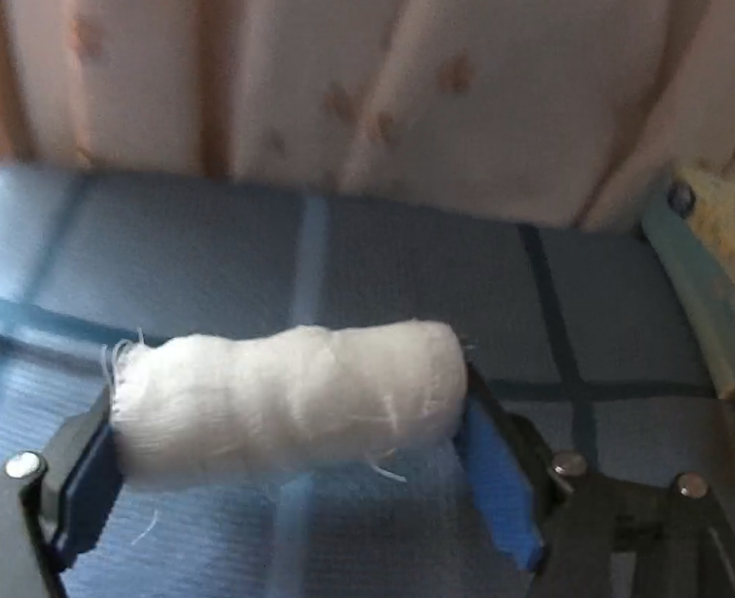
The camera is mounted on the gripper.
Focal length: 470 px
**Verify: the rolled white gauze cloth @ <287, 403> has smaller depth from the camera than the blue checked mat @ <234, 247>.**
Yes

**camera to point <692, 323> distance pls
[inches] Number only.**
8.1

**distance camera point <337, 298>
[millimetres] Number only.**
175

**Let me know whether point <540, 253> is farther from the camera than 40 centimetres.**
No

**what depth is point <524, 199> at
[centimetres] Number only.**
23.4

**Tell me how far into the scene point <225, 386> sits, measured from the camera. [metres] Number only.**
0.092

